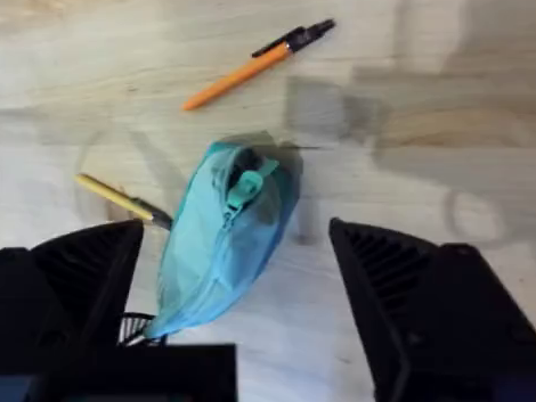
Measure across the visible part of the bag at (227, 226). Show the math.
Actual span ≈ 17.8 cm
Edges: (185, 328), (266, 136)
Span in pixels = √((266 - 185)² + (328 - 136)²) = 208 px
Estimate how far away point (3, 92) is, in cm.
49.7
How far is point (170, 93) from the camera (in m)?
0.375
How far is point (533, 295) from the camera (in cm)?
28.7
